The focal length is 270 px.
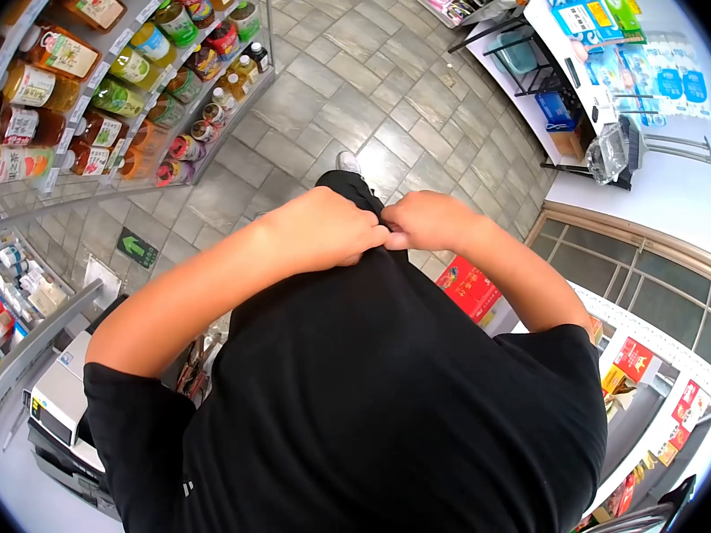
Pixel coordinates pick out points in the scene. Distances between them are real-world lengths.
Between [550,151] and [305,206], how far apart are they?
217.1 cm

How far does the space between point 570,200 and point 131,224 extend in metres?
3.05

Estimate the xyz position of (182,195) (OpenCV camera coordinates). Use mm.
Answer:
(-885, -361, 1163)

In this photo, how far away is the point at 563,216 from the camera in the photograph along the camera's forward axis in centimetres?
164.4

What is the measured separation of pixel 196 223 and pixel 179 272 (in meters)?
1.27

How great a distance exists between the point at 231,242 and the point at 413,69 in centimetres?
163.5

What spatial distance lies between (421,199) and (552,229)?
200.4cm

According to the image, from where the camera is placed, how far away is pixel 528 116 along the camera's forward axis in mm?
1390

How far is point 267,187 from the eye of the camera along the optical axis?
4.297ft

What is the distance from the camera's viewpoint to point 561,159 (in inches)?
61.83

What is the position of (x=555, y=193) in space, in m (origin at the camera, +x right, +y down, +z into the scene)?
(1.642, -0.585, 1.738)

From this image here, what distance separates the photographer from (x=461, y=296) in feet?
4.84

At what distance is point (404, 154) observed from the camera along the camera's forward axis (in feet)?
4.73

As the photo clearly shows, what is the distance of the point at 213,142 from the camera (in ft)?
3.42

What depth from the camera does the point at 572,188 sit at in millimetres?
1595

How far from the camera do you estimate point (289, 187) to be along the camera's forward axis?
133.7 cm

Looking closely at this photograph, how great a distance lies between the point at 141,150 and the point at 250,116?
0.72m

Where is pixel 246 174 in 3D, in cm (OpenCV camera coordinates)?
(-54.7, -46.2, 124.5)
